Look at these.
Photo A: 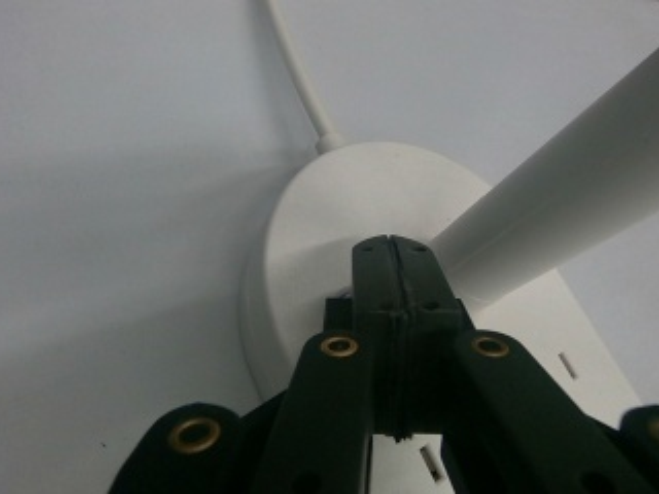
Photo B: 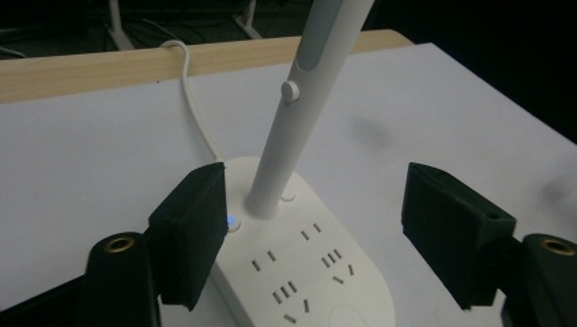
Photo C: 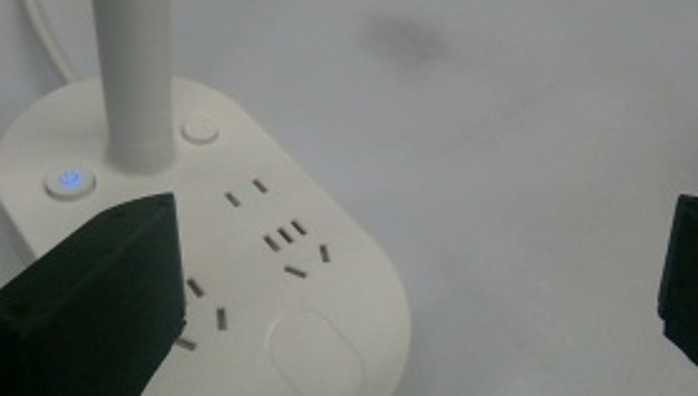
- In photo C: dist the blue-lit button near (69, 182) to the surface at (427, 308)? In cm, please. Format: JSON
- {"estimate_cm": 14.6}
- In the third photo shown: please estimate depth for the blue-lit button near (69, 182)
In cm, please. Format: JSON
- {"estimate_cm": 19.4}
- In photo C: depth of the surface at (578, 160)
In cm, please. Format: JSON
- {"estimate_cm": 32.0}
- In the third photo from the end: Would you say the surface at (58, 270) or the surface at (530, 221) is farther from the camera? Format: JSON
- {"estimate": "surface at (58, 270)"}
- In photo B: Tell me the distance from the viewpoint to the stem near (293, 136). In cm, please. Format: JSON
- {"estimate_cm": 15.7}
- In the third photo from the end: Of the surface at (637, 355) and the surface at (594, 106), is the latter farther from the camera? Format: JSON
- {"estimate": false}
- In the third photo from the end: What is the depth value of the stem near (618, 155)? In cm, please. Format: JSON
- {"estimate_cm": 6.9}
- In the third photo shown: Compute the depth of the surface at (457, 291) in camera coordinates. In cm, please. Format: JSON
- {"estimate_cm": 24.3}
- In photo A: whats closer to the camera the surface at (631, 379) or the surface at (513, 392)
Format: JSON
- {"estimate": "surface at (513, 392)"}
